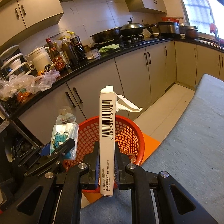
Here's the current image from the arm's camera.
**Question:** How wide do my fingers need to spread to hold the flat cardboard box at (x=107, y=129)?
**Answer:** 14 mm

**Question:** What's the distance to the flat cardboard box at (x=107, y=129) from the camera position?
**Answer:** 95 mm

